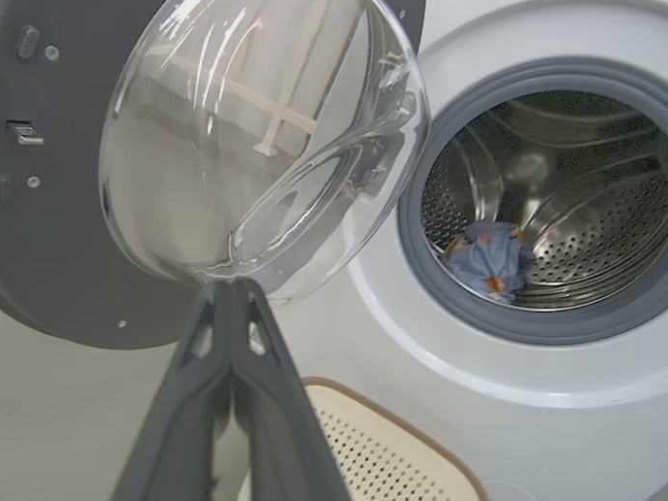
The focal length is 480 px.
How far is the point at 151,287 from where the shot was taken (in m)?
0.326

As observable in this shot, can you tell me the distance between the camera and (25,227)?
0.770 ft

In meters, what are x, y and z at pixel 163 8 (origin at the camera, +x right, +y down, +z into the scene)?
(-0.089, -0.128, 0.228)

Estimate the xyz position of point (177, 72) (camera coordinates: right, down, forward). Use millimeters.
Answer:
(-85, -98, 242)

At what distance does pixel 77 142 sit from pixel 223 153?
88mm

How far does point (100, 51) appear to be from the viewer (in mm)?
215

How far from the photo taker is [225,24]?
9.67 inches

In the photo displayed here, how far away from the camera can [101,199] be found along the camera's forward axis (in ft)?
0.864

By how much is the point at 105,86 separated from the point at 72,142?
35 mm

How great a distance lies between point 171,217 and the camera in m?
0.295

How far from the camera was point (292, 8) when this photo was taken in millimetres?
269

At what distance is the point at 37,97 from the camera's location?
204 mm

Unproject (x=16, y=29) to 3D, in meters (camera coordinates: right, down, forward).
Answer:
(-0.141, -0.099, 0.181)

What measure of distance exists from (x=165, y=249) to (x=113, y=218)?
1.67 inches

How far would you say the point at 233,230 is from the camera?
1.045 feet
